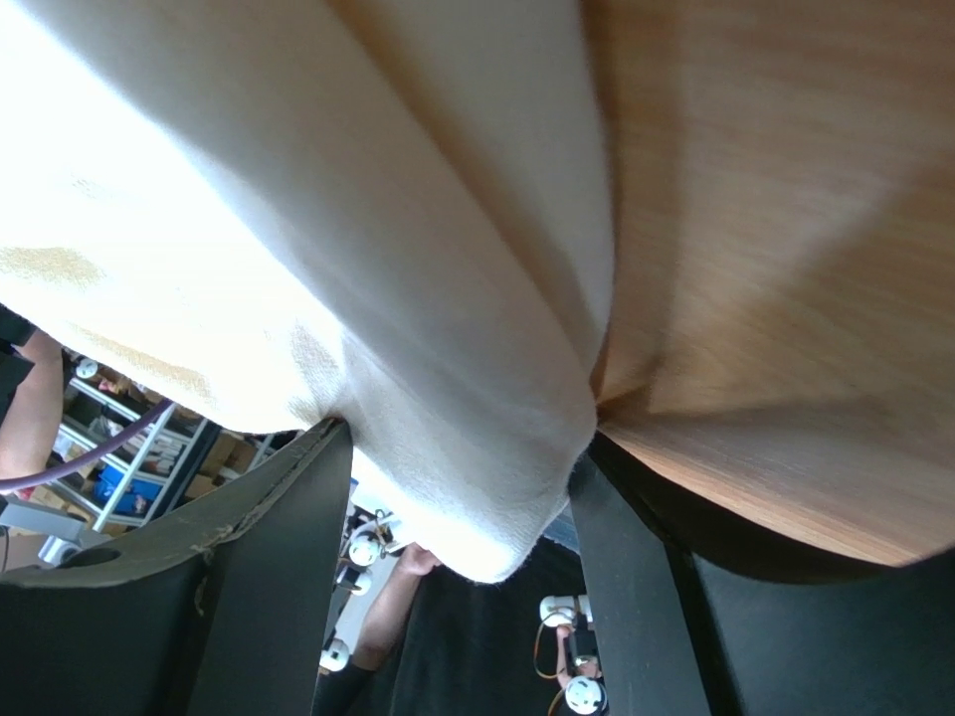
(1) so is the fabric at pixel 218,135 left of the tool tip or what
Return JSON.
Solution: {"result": true}
